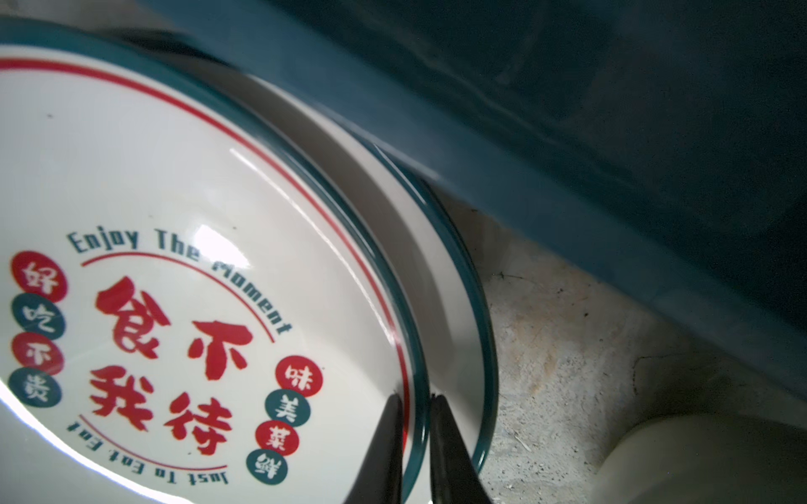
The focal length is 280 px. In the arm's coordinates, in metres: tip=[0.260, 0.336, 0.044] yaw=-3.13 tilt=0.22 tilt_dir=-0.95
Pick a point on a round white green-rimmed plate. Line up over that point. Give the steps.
Round white green-rimmed plate: pixel (208, 354)
Where the gripper would land: (412, 397)
Error right in the image ~ -0.076 m
Error up in the image ~ 0.011 m
Image right, in the arm's axes = (cos(yaw), sin(yaw)) = (cos(-3.13), sin(-3.13)) = (-1.000, -0.012)
Image up, in the arm's axes = (-sin(yaw), cos(yaw)) = (0.012, -1.000)
Move = error right * image right + error up * image up = -0.076 * (-1.000, -0.012) + 0.011 * (0.012, -1.000) = (0.076, -0.010) m
New position = tip + move = (0.260, 0.336) + (0.076, -0.010) = (0.336, 0.326) m
Length of the move = sqrt(0.076**2 + (-0.010)**2) = 0.077 m
Lined up before the move (within 0.02 m)? 0.077 >= 0.02, so no
